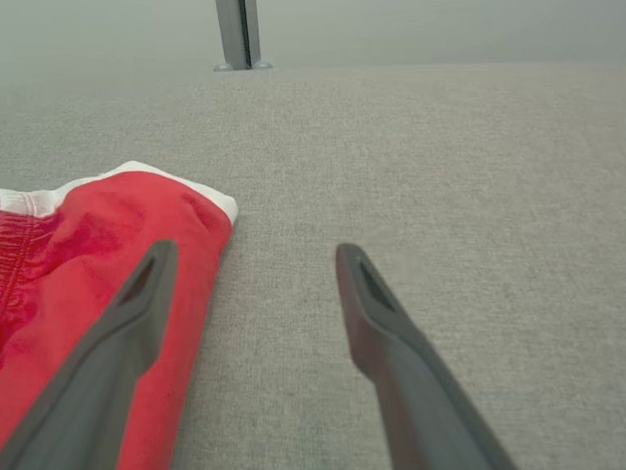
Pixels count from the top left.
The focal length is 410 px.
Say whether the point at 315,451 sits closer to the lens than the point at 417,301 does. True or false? True
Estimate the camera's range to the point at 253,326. 19.7 cm
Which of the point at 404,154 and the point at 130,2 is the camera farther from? The point at 130,2
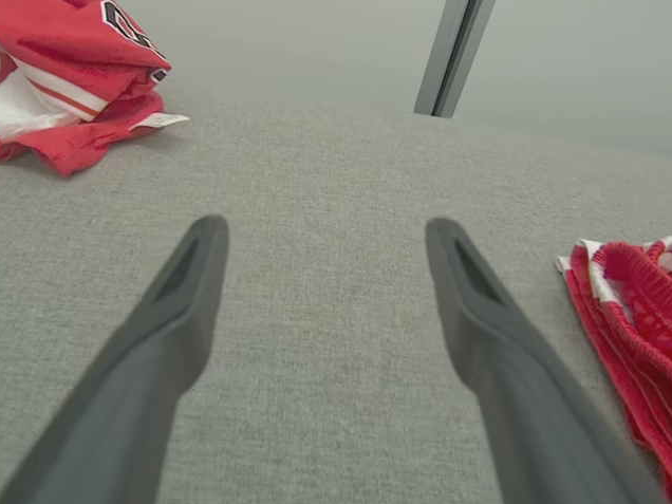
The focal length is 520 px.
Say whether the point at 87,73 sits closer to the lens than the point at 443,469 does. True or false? False
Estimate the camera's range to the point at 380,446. 20.7 cm
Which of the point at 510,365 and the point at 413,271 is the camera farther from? The point at 413,271
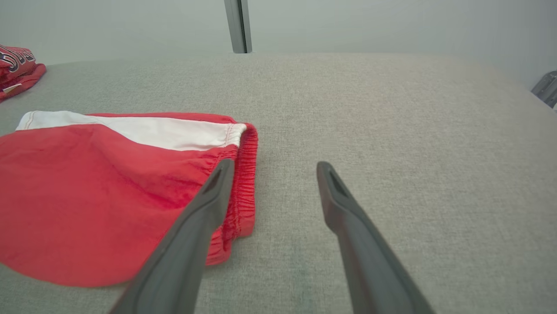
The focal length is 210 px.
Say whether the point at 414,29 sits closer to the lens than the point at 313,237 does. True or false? False
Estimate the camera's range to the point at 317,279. 15.5 cm
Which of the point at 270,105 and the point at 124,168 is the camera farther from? The point at 270,105
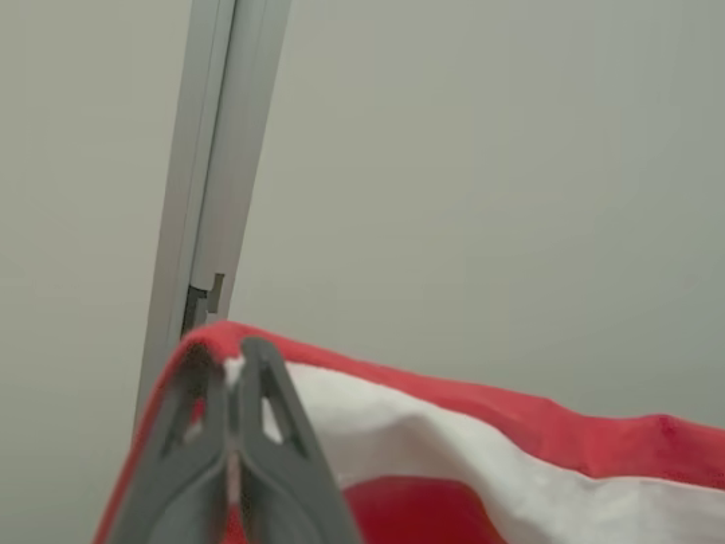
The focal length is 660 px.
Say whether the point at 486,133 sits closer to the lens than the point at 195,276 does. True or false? False
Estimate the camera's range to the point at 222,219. 49.2 cm
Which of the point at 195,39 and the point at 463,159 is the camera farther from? The point at 463,159
